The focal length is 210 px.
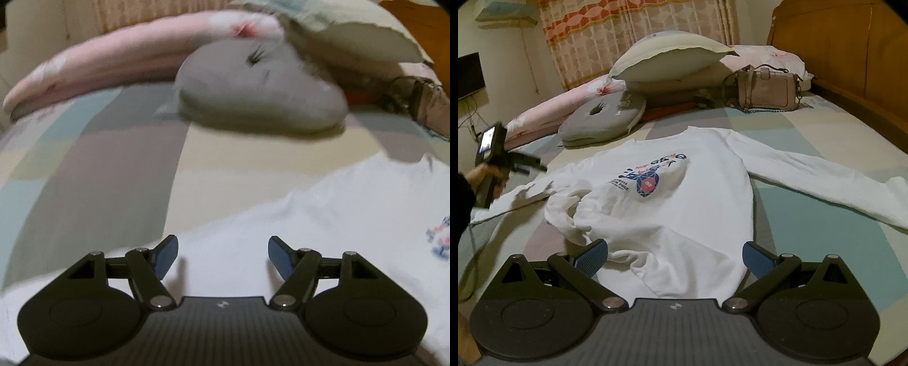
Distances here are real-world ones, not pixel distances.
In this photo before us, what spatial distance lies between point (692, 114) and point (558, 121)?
2.283ft

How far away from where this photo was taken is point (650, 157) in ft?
1.518

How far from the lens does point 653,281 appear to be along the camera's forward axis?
21.6 centimetres

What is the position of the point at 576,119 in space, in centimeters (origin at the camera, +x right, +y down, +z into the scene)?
(-35.3, -26.6, 66.0)

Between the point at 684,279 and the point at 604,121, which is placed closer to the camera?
the point at 684,279

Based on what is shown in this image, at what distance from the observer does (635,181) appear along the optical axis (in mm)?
307

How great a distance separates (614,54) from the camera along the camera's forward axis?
79.32 inches

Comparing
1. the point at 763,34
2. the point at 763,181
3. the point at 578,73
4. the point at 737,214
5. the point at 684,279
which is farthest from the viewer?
the point at 578,73

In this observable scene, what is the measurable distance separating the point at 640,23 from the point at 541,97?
1.581 metres

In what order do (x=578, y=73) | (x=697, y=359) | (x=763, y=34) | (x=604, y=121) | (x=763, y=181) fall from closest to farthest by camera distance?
(x=697, y=359), (x=763, y=181), (x=604, y=121), (x=763, y=34), (x=578, y=73)

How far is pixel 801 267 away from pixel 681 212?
0.743 feet

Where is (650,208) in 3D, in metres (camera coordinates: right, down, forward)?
(-0.038, 0.022, 0.309)

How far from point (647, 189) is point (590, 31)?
2649 millimetres

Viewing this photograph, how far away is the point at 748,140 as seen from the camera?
43.5 centimetres

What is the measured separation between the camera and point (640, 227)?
0.251m

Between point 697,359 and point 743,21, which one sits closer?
point 697,359

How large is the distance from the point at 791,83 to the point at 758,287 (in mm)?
713

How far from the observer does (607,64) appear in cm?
209.1

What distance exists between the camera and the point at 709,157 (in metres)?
0.401

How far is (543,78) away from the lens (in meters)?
2.077

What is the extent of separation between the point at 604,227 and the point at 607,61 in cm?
256.3

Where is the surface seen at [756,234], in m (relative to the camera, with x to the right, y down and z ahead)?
(0.101, 0.051, 0.245)

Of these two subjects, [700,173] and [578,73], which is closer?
[700,173]
